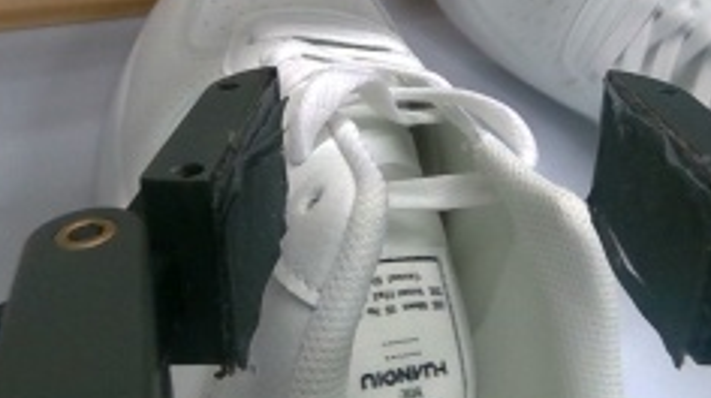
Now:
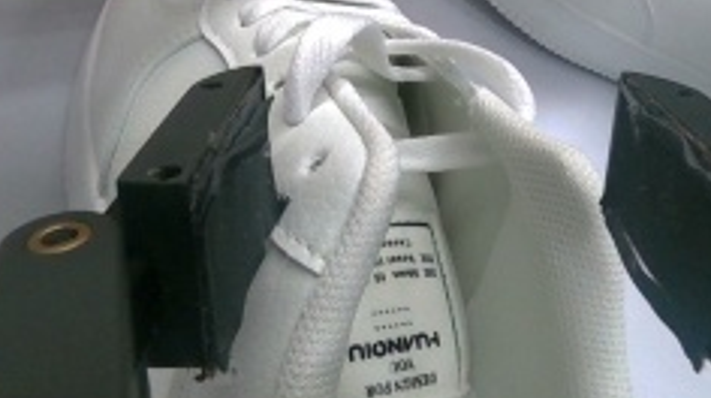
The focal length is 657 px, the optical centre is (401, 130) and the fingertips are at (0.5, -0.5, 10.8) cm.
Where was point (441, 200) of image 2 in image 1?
[450, 237]
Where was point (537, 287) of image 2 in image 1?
[538, 321]
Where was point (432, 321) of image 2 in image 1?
[440, 351]
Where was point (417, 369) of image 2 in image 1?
[425, 397]
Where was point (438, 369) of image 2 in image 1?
[445, 397]
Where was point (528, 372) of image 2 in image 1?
out of view
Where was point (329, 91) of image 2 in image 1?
[331, 131]
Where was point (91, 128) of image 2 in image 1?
[123, 165]
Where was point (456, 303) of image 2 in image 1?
[463, 333]
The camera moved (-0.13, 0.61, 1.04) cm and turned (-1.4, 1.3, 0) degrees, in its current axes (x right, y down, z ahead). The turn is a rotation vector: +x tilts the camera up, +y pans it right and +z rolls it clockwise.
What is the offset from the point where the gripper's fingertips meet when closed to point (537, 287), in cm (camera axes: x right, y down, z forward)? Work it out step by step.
In image 1: (538, 321)
Lens distortion: small
Without the rotation = (538, 321) rotated by (1.4, -1.3, 0) degrees = (522, 303)
Parallax in y = 303 - 287 = 16 px
Pixels from centre = 303 - 130 = 173 px
Depth = (focal length * move down - pixels from centre * move ahead) / parallax = (657 * 0.61 - 173 * 1.04) / 16 = (400.77 - 179.92) / 16 = 220.85 / 16 = 13.8 cm
Right of the camera = (x - centre x) * depth / focal length = (537 - 401) * 13.8 / 657 = 2.9 cm
Down from the camera = (y - centre y) * depth / focal length = (287 - 130) * 13.8 / 657 = 3.3 cm
From the fingertips = (right, down, depth) - fingertips = (2.9, 3.3, 13.8) - (0.5, -0.5, 10.8) = (2.4, 3.8, 3.0) cm
If I closed now, would that point be between the fingertips? no
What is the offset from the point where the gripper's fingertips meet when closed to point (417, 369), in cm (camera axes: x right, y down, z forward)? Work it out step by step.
In image 1: (425, 397)
Lens distortion: small
Without the rotation = (425, 397) rotated by (1.4, -1.3, 0) degrees = (410, 378)
Parallax in y = 378 - 369 = 9 px, too small to triangulate
Estimated depth: about 14.0 cm
Right of the camera = (x - centre x) * depth / focal length = (417 - 401) * 14.0 / 657 = 0.3 cm
Down from the camera = (y - centre y) * depth / focal length = (369 - 130) * 14.0 / 657 = 5.1 cm
From the fingertips = (right, down, depth) - fingertips = (0.3, 5.1, 14.0) - (0.5, -0.5, 10.8) = (-0.2, 5.6, 3.2) cm
If I closed now, would that point be between the fingertips? no
